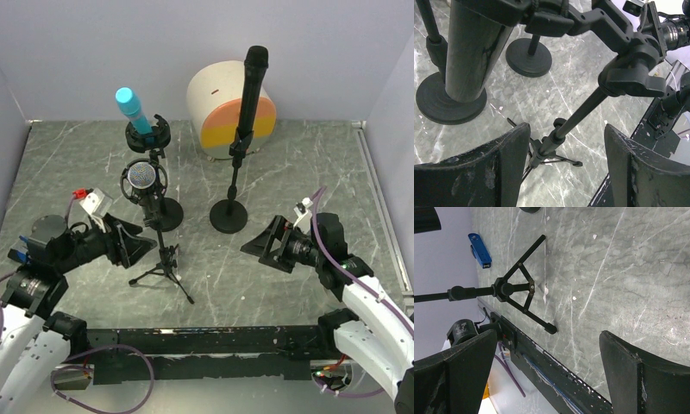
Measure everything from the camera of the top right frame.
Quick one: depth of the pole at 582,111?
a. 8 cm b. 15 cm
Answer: b
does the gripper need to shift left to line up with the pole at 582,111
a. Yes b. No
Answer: b
